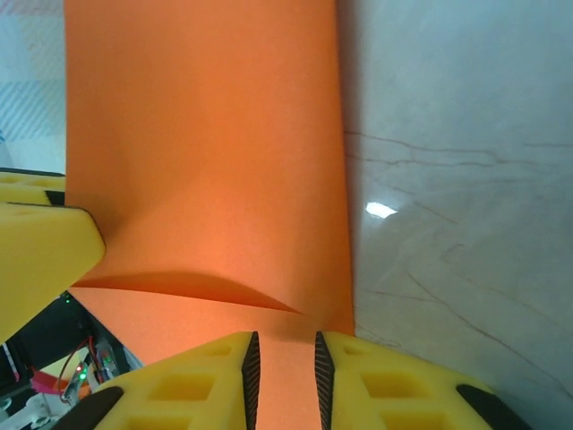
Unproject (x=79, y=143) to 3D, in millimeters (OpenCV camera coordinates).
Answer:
(-64, -23, 110)

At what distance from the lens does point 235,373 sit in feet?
0.220

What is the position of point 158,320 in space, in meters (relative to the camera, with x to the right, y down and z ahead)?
(-0.043, 0.037, 0.123)

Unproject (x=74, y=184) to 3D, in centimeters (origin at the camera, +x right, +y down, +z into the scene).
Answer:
(-6.6, -1.0, 11.2)

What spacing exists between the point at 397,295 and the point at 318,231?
2.1 centimetres

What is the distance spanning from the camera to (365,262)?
7.5 centimetres

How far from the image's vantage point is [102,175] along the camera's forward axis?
10.9 cm

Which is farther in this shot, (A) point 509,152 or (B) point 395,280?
(B) point 395,280

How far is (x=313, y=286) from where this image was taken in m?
0.082

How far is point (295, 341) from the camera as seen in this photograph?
94mm

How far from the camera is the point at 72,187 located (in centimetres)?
11.2

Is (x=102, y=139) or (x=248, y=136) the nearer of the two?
(x=248, y=136)

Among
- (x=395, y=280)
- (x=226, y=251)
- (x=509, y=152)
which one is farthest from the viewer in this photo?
(x=226, y=251)

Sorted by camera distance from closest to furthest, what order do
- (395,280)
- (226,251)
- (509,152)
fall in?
1. (509,152)
2. (395,280)
3. (226,251)

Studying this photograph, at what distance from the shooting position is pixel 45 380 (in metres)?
0.410

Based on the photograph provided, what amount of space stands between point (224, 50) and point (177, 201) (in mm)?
43

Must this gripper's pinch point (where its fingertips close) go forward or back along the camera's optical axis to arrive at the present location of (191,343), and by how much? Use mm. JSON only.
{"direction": "forward", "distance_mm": 27}

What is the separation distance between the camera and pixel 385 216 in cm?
6.7

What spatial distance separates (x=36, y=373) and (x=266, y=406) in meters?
0.363

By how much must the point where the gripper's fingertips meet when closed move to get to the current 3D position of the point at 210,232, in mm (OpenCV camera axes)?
(-21, -31, 2)

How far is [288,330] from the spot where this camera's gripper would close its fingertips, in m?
0.005

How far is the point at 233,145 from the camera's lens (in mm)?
81

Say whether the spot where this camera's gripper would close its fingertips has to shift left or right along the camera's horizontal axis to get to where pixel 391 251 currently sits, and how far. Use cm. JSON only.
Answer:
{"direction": "right", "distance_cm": 2.0}

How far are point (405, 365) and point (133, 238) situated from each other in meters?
0.085

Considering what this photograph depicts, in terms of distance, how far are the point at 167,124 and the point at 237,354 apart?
0.195 ft

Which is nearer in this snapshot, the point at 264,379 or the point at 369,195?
the point at 369,195

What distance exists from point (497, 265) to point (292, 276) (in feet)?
0.144
